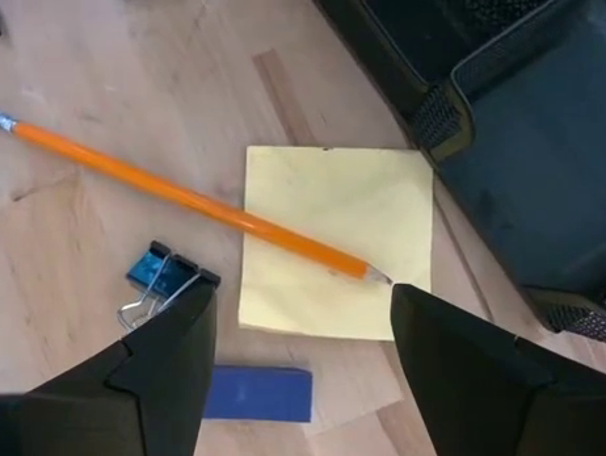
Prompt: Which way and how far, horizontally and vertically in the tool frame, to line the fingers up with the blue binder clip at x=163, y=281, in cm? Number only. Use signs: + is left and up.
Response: 5.4, -2.2

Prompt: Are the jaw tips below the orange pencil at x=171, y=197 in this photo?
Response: yes

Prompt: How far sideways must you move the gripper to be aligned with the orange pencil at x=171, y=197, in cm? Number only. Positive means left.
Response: 5.2

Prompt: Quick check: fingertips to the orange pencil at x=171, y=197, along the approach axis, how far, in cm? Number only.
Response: 7.4

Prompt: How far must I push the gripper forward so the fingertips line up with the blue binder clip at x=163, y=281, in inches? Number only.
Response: 2.3

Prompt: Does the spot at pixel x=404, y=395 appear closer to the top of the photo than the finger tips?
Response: no

